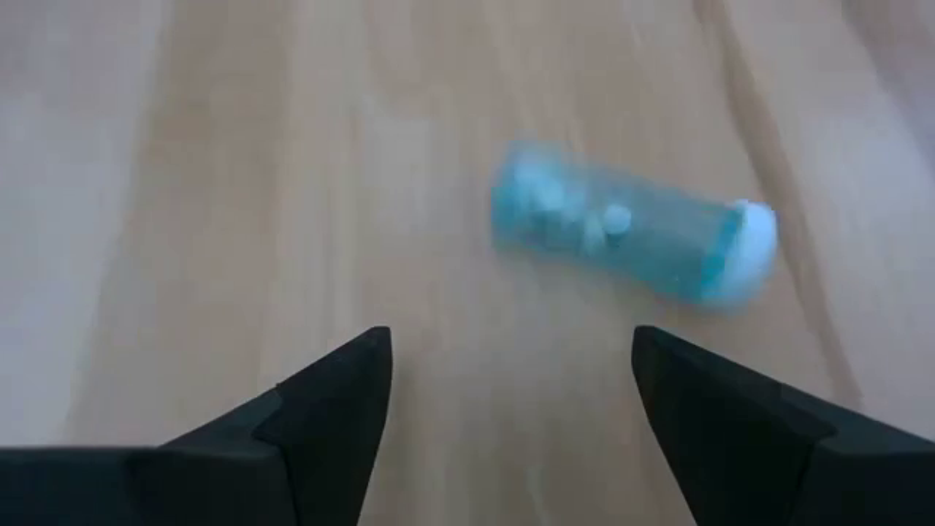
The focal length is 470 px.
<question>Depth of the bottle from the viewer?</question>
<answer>about 0.134 metres</answer>
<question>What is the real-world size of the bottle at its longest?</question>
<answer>about 0.077 metres</answer>
